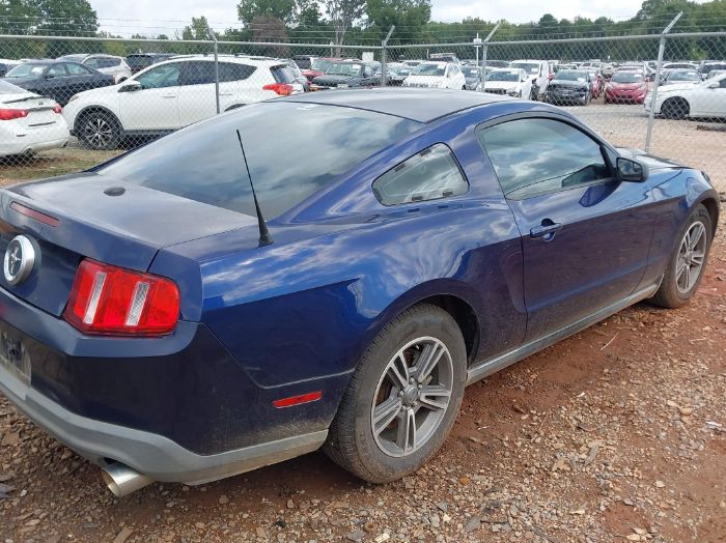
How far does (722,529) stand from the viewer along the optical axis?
107 inches

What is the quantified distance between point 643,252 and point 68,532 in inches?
135

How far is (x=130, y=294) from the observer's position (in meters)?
2.22

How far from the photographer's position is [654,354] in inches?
168

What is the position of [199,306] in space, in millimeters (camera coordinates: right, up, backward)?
(-516, -110, -2194)

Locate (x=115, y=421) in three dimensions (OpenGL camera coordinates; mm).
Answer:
(-805, -488, -2251)

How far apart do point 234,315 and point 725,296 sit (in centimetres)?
438

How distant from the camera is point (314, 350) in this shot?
2450 mm

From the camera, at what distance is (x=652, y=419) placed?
3534 millimetres

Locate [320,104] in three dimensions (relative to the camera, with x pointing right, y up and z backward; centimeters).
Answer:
(-21, 85, -356)

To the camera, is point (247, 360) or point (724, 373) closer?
point (247, 360)

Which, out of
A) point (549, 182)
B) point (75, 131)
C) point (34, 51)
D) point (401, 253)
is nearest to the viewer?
point (401, 253)

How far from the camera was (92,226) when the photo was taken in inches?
94.6

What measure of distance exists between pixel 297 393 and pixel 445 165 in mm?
1278

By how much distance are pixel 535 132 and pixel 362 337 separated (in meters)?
1.73

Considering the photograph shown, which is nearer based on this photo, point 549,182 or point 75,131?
point 549,182

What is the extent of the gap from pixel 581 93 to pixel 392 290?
24505 mm

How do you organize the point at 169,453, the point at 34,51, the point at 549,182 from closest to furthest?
the point at 169,453, the point at 549,182, the point at 34,51

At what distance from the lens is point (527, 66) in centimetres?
2809

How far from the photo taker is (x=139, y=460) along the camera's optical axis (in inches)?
88.5

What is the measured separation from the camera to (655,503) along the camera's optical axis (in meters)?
2.87

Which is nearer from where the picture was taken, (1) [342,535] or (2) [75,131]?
(1) [342,535]

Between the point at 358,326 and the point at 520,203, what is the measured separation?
3.94 ft
